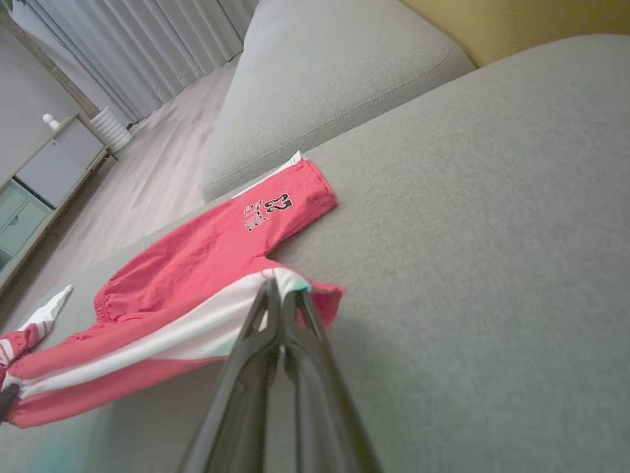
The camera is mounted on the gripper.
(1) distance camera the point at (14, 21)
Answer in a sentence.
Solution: The camera sees the point at (14, 21) at a depth of 241.0 cm.
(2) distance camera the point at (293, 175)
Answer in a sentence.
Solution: The camera sees the point at (293, 175) at a depth of 37.9 cm.
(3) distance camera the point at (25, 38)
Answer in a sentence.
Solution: The camera sees the point at (25, 38) at a depth of 248.3 cm.
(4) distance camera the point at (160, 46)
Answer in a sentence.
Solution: The camera sees the point at (160, 46) at a depth of 323.8 cm.
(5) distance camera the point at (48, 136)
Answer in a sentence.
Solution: The camera sees the point at (48, 136) at a depth of 224.3 cm.
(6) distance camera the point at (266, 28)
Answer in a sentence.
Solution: The camera sees the point at (266, 28) at a depth of 133.2 cm.
